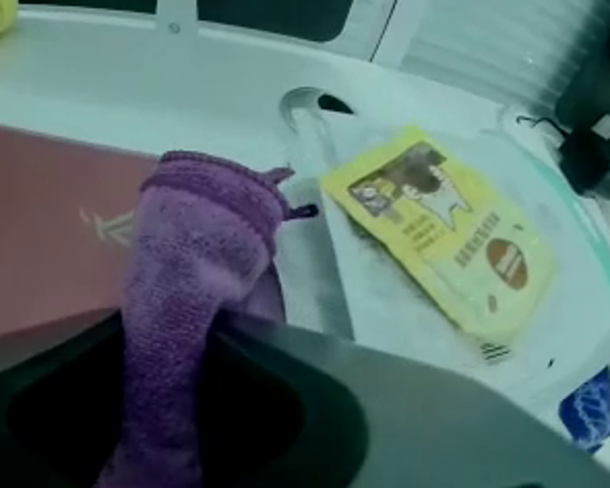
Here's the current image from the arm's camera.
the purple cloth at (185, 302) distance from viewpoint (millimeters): 83
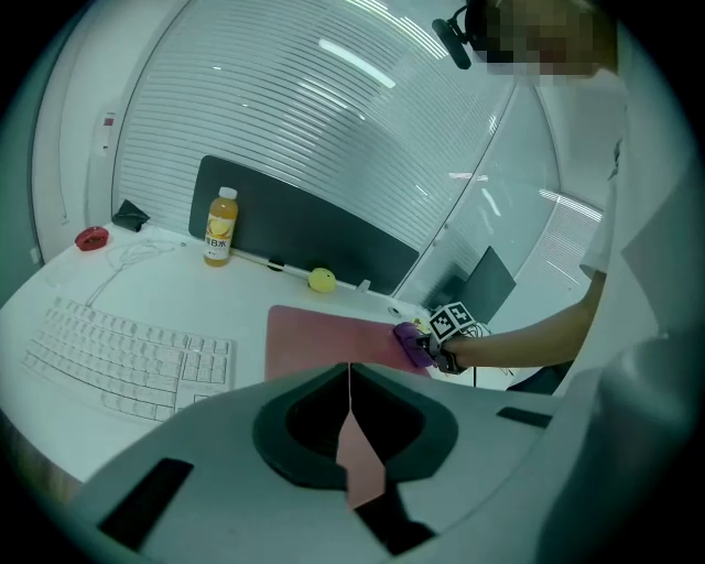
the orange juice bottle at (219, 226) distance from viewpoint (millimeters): 312
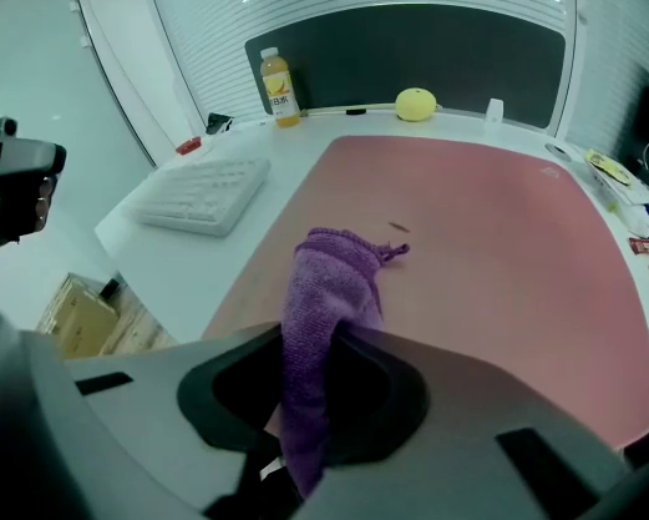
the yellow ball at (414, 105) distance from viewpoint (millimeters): 285
